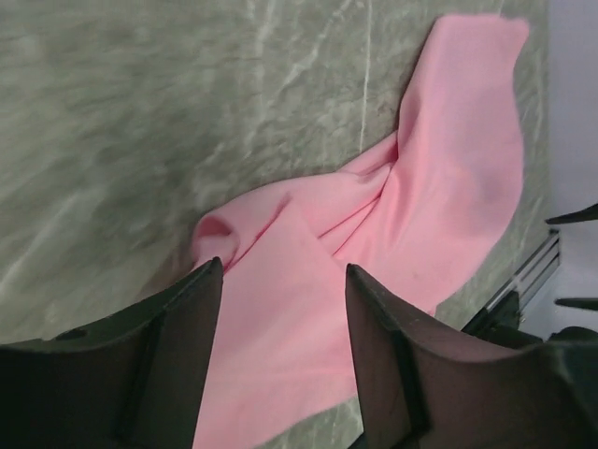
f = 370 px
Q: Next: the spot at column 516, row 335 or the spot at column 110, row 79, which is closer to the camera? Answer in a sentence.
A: Of the spot at column 516, row 335 and the spot at column 110, row 79, the one in front from the camera's view is the spot at column 110, row 79.
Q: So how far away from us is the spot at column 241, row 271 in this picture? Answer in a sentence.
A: The spot at column 241, row 271 is at a depth of 25.0 centimeters.
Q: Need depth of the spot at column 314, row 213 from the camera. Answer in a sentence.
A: Along the camera's viewing axis, the spot at column 314, row 213 is 26.6 centimeters out.
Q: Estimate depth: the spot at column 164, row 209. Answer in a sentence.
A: The distance between the lens and the spot at column 164, row 209 is 22.0 centimeters.
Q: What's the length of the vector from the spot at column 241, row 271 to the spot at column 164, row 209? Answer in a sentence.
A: The actual distance between the spot at column 241, row 271 and the spot at column 164, row 209 is close to 6.6 centimeters.
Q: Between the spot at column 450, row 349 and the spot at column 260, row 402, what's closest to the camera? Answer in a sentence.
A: Between the spot at column 450, row 349 and the spot at column 260, row 402, the one that comes first in depth is the spot at column 450, row 349.
